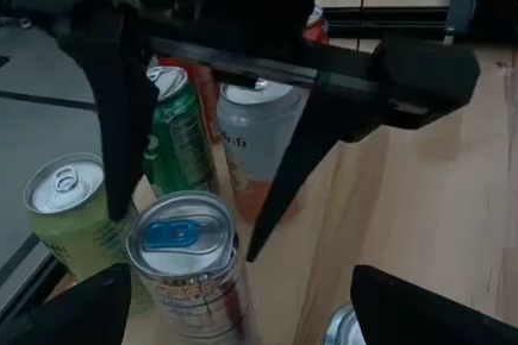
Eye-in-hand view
Operator: If a pointer landed on the red can seen at (x=317, y=29) when it was meant for the green can seen at (x=179, y=165), which direction would correct it, right or left?
Robot: Left
Operator: A crop window is centered on the red can seen at (x=317, y=29). To re-center it on the silver can seen at (x=181, y=239), which way should it slide, right or left?
Robot: Left
Operator: As a diptych made by cutting this image in two, which panel shows the silver can seen at (x=181, y=239), right or left?
Robot: Left
Operator: If the frame stays fixed, which way must the picture move to put the green can seen at (x=179, y=165) in the centre, left or right?
Robot: Right
